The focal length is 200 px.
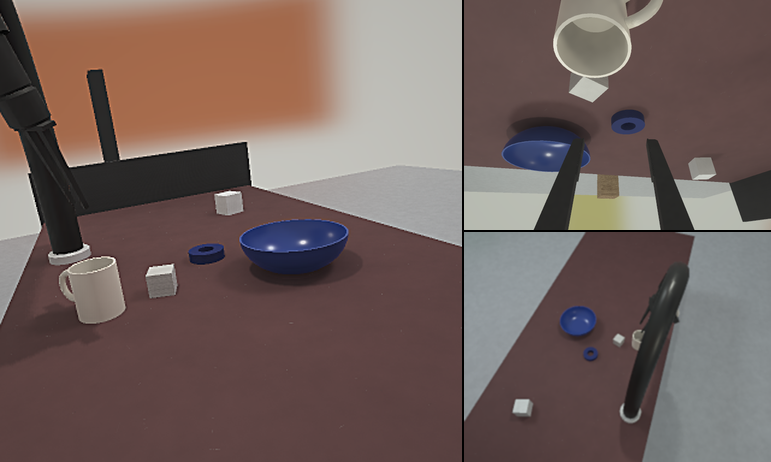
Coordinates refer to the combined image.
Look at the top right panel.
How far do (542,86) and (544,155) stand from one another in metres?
0.248

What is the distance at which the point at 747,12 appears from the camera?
0.240 metres

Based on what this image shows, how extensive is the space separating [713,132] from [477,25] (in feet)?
1.674

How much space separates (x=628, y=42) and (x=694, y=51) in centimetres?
15.2

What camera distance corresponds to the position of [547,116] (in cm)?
40.6

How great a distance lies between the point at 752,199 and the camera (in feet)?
2.850

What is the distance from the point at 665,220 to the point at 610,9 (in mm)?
154

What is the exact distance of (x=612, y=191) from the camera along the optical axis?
2752mm

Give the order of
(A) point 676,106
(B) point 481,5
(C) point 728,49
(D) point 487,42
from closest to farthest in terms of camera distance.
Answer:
(B) point 481,5 → (D) point 487,42 → (C) point 728,49 → (A) point 676,106

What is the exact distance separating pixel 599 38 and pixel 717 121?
35.0 cm

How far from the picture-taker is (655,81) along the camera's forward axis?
335mm

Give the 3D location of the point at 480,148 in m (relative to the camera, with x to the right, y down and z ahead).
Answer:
(-0.356, 0.088, 0.516)

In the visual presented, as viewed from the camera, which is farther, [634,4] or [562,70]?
[562,70]

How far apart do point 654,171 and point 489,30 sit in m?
0.257

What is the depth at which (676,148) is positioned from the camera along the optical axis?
58.3 centimetres

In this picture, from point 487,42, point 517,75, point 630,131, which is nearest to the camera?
point 487,42

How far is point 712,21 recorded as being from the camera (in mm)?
249

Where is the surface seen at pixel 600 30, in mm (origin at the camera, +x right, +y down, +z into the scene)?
(-21, -105, 246)

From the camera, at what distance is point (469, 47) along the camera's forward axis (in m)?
0.261

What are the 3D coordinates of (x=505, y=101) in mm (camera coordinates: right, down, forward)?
(-202, -24, 359)

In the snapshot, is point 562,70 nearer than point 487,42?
No

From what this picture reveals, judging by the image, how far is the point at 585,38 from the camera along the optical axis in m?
0.237

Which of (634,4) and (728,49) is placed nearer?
(634,4)
